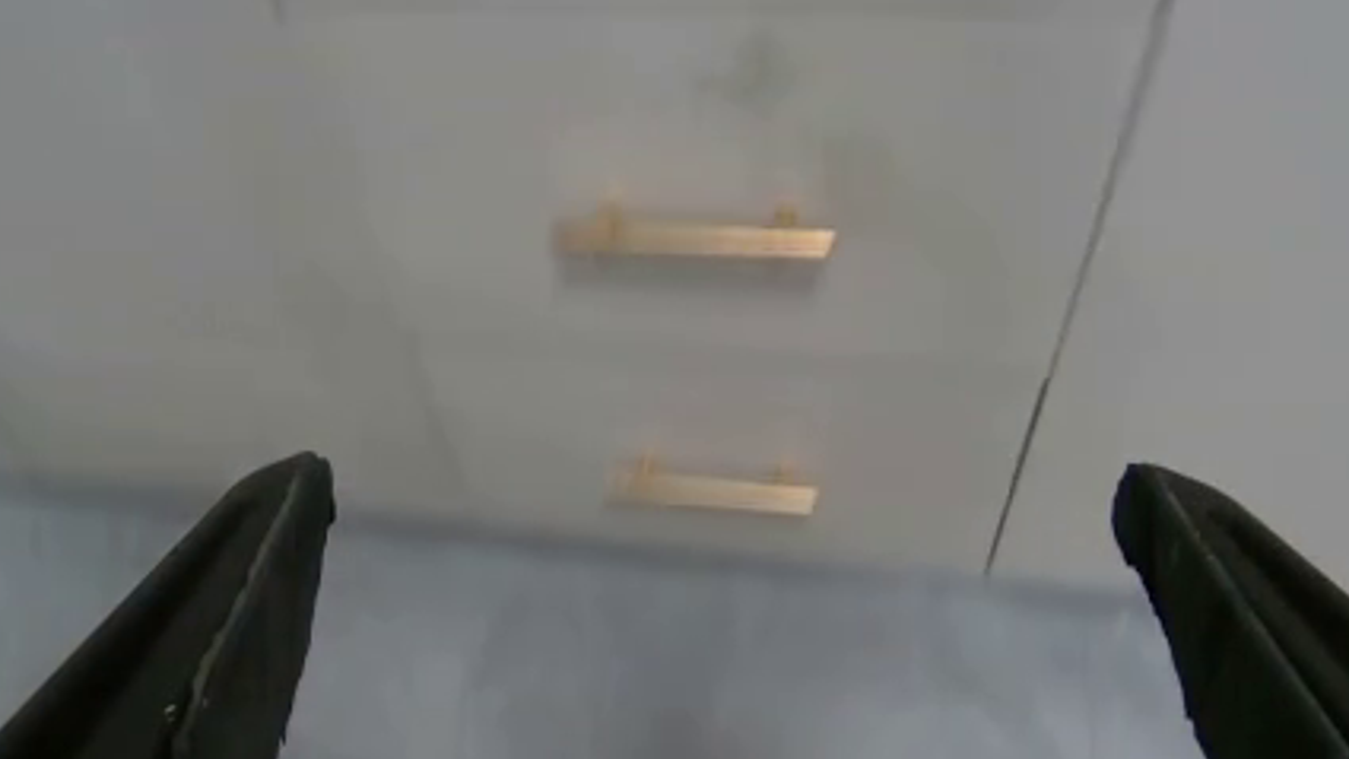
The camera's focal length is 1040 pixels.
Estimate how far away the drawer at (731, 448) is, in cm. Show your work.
Real size ≈ 40.4 cm
Endpoints: (442, 423), (1008, 472)
Size in pixels = √((1008 - 442)² + (472 - 423)²) = 568 px
Depth = focal length × real size / size in pixels = 1040 × 40.4 / 568 = 74.0 cm
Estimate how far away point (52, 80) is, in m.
0.559
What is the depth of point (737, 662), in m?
0.864
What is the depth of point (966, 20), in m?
0.454
